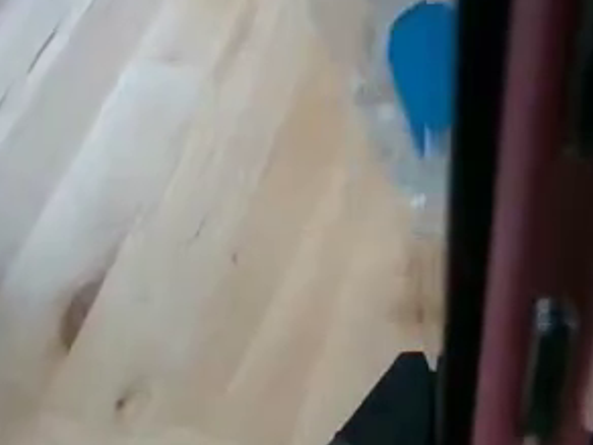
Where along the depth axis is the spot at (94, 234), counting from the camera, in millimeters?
253 mm.
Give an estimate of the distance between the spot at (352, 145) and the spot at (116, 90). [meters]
0.117 m.
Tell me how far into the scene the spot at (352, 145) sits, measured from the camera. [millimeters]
229 mm.
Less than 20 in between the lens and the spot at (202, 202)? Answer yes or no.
Yes.
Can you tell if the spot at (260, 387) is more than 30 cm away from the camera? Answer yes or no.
No.
